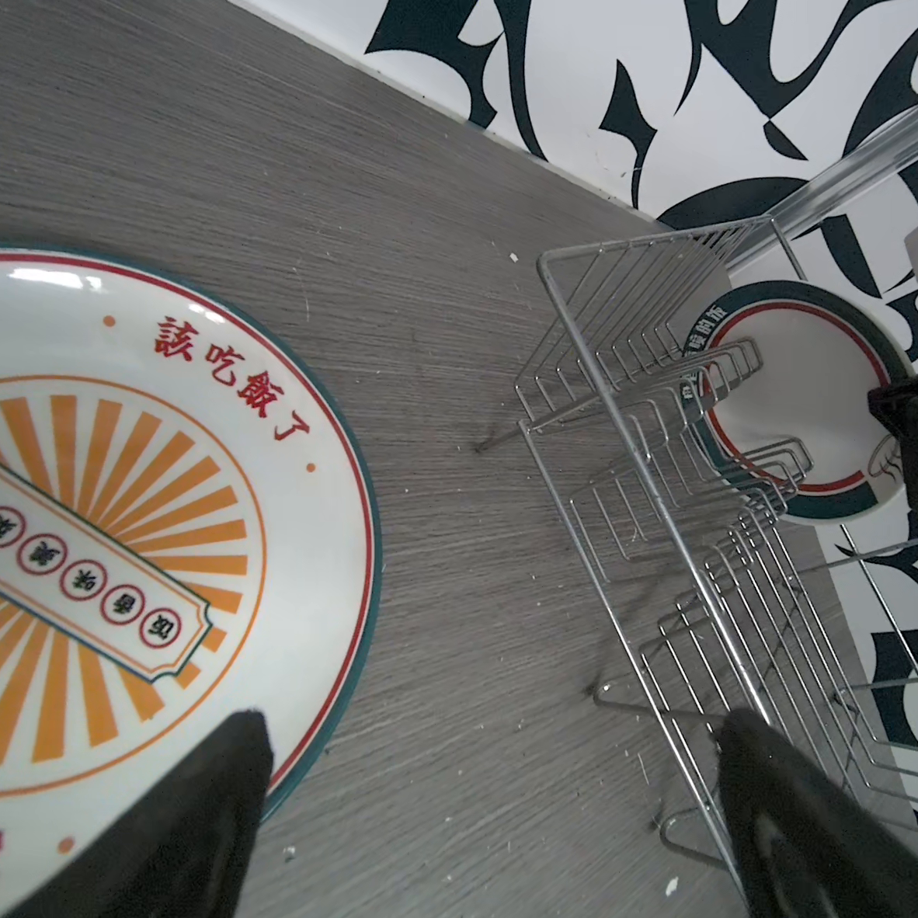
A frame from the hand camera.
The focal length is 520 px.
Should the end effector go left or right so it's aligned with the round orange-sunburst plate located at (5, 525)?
left
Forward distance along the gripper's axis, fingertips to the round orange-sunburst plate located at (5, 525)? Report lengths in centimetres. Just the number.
8.1
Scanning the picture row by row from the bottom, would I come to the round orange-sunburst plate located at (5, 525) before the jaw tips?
no
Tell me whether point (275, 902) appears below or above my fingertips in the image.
below
